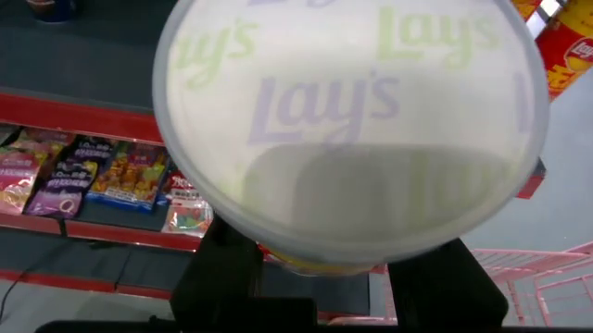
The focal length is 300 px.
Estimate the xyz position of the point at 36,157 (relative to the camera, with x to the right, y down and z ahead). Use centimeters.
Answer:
(-64.7, -2.8, 76.0)

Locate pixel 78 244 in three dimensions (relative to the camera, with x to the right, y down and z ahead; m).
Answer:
(-0.748, 0.262, 1.047)

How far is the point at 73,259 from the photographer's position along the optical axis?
1027 millimetres

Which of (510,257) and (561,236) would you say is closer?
(510,257)

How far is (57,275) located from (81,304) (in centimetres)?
12.4

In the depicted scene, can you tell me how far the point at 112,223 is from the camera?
28.35 inches

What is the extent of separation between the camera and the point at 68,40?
48.1cm

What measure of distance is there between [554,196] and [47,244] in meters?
2.229

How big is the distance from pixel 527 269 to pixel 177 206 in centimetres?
80.1

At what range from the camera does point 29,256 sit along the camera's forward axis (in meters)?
1.017

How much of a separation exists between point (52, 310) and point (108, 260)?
0.726 ft

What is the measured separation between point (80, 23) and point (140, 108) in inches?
9.70

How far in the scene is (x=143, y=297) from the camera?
104.5 cm

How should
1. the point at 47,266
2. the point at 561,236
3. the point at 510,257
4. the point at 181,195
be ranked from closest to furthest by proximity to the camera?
the point at 510,257 → the point at 181,195 → the point at 47,266 → the point at 561,236

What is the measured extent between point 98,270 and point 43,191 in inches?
16.04

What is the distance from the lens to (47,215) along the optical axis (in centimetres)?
70.8

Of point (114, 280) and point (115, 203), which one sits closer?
point (115, 203)

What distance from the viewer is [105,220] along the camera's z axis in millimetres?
722

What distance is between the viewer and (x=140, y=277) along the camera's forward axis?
3.362 ft

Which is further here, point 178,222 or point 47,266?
point 47,266

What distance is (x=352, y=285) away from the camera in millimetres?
1066

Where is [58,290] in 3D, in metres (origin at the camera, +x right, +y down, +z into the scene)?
(-0.798, 0.412, 1.028)

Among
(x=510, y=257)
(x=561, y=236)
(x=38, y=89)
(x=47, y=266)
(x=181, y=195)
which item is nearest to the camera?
(x=38, y=89)
